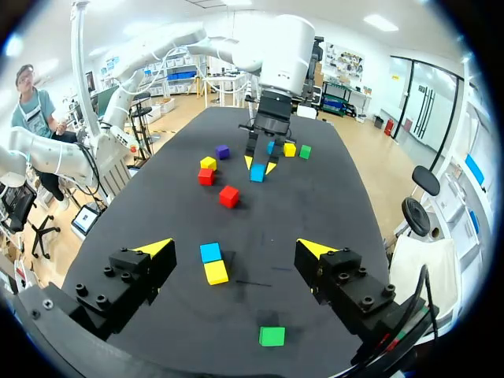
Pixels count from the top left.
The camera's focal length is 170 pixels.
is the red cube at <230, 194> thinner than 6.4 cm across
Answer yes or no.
Yes
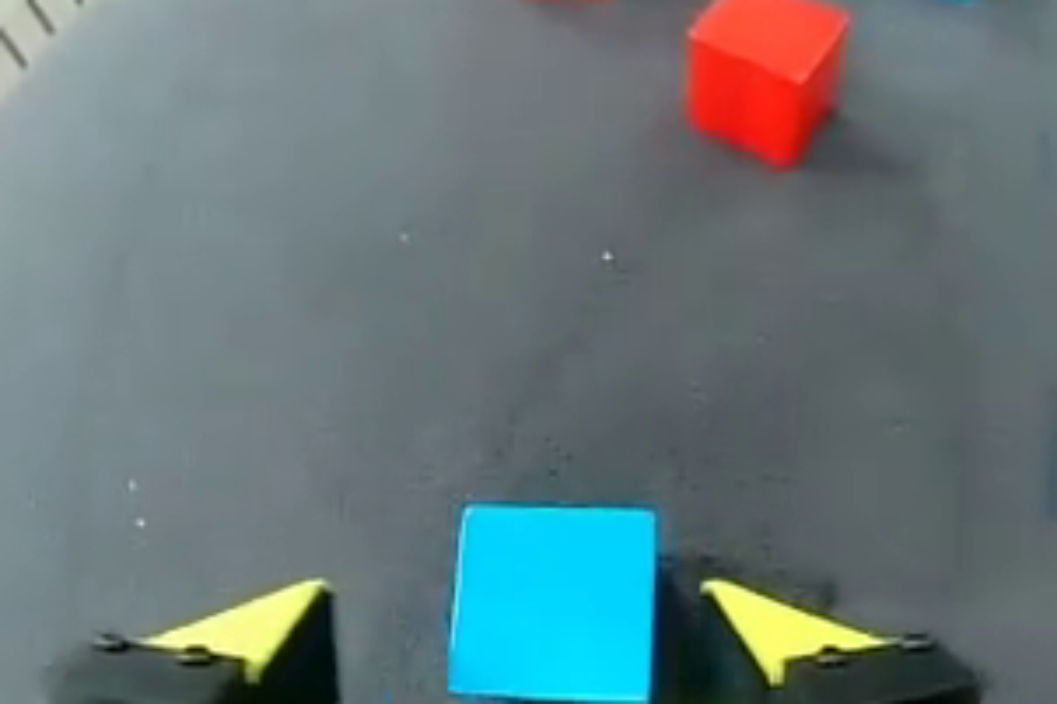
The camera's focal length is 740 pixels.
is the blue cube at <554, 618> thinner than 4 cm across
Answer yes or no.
Yes
